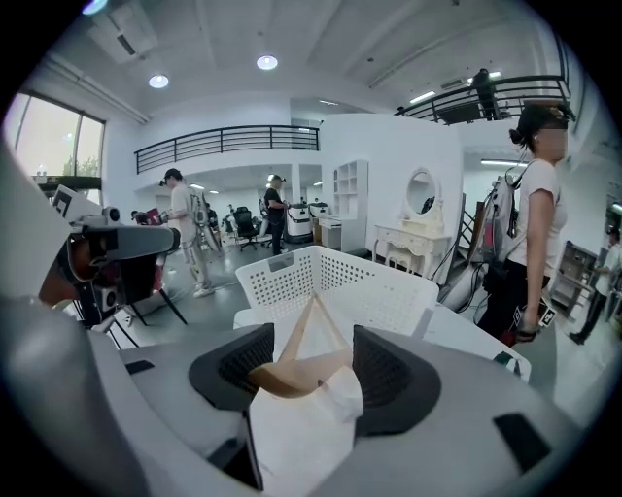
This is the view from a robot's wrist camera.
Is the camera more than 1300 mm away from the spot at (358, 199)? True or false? true
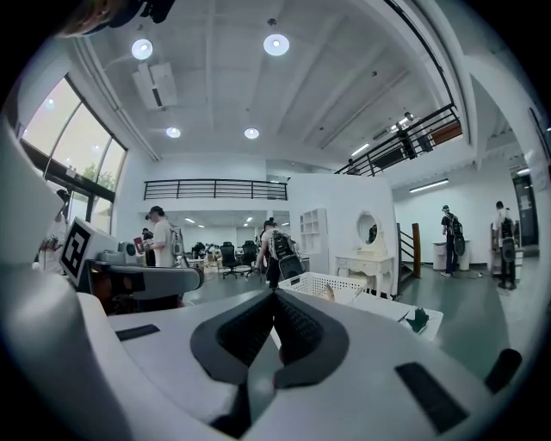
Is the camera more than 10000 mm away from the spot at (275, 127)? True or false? false
